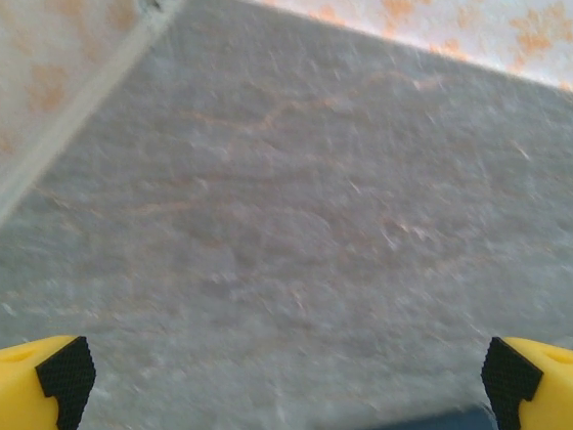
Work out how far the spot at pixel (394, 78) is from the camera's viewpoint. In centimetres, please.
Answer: 39.8 centimetres
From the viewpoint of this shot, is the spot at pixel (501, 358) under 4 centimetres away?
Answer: no
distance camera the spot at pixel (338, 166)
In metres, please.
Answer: 0.340 metres
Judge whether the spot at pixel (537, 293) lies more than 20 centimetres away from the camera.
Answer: yes
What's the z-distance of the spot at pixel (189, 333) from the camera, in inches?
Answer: 10.5 inches
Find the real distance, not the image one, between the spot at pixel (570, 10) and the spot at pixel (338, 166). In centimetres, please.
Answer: 26.4 centimetres
